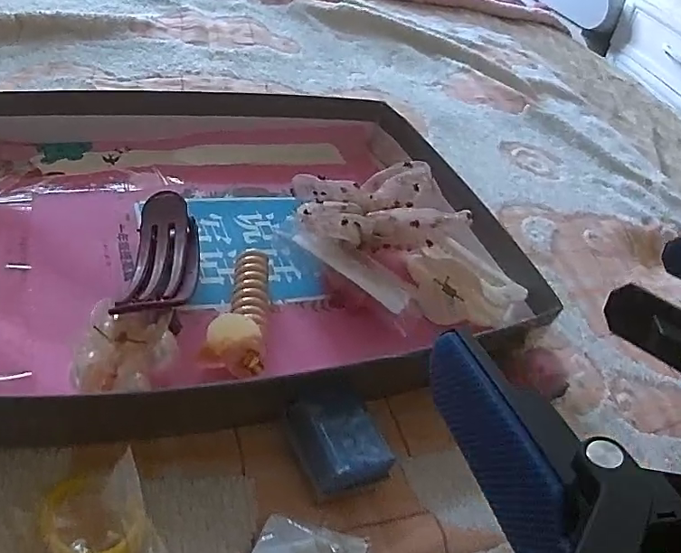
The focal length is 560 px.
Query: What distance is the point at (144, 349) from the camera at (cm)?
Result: 20.8 cm
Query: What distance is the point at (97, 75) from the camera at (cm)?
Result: 40.5 cm
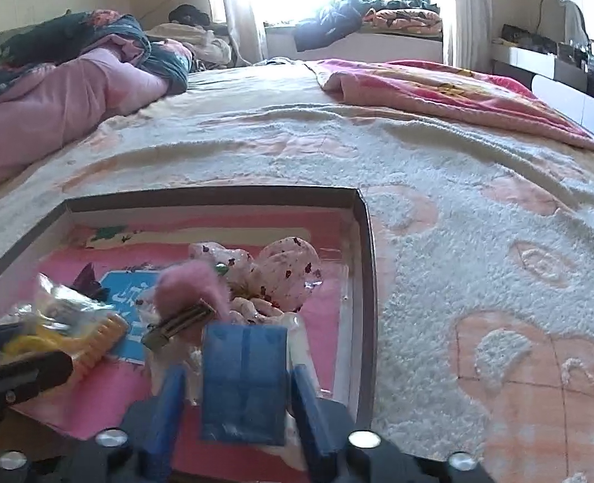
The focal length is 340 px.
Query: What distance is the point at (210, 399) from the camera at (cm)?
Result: 9.8 cm
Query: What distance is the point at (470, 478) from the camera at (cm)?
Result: 5.8 cm
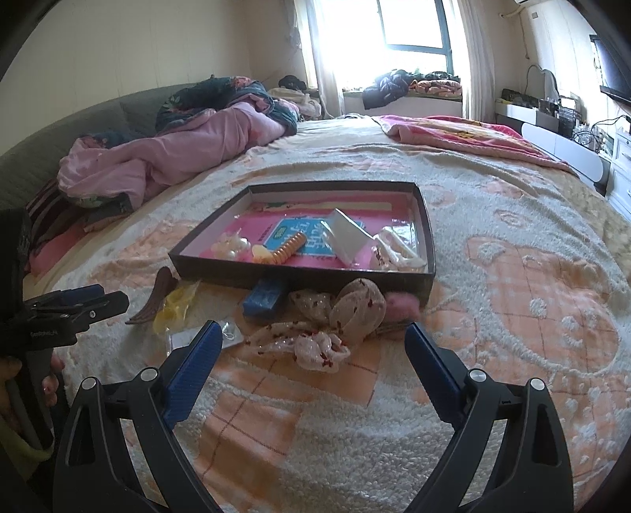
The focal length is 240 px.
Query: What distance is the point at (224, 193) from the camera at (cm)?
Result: 55.3 cm
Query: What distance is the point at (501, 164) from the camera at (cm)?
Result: 49.5 cm
